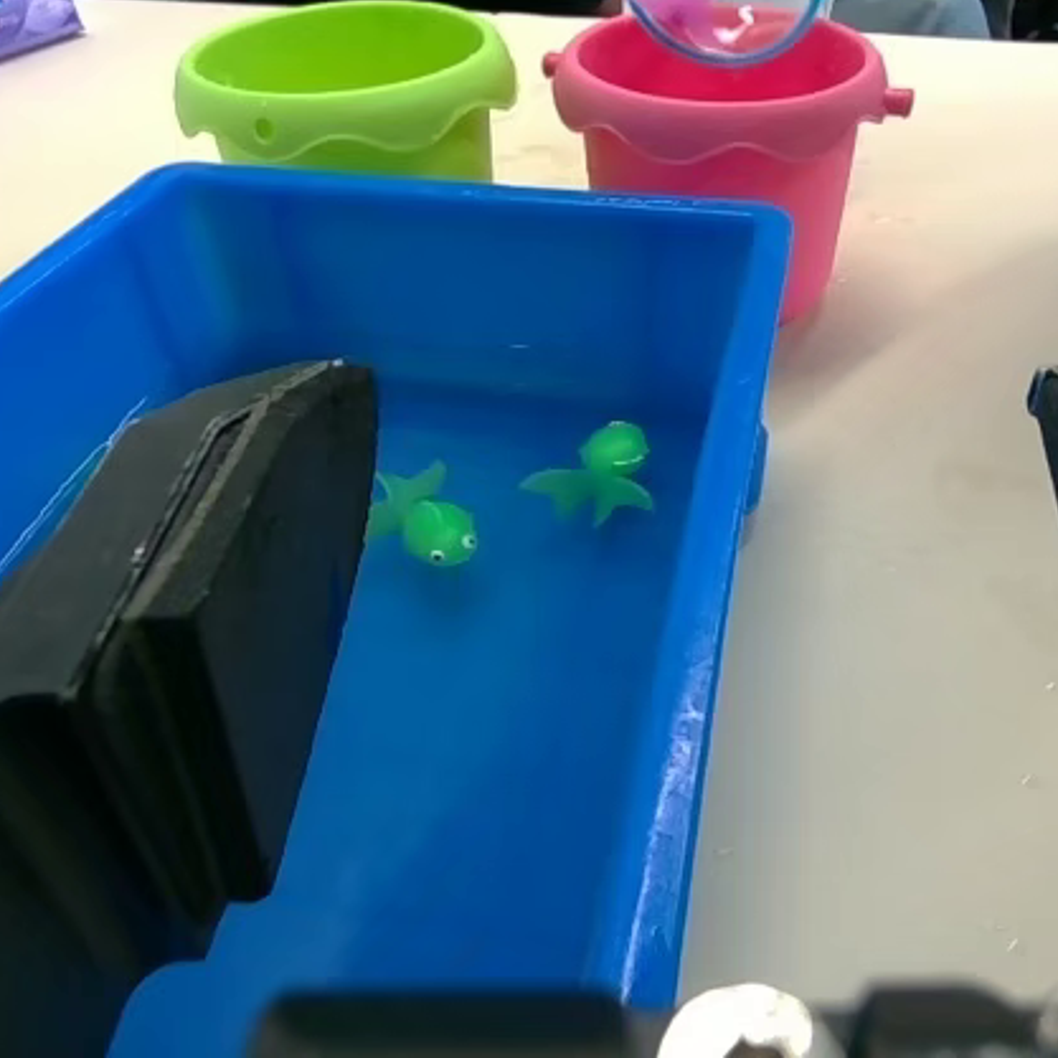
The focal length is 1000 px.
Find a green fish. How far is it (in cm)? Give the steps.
Position in the image: (615, 450)
Edges: (558, 514), (649, 453)
Size in the image = sqrt((649 - 558)**2 + (514 - 453)**2) = 110 px
Physical size ~ 3.1 cm
Depth = focal length * physical size / size in the image = 1000 * 3.1 / 110 = 28.2 cm
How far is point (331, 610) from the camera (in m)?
0.081
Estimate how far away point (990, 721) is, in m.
0.234
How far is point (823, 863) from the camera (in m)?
0.206
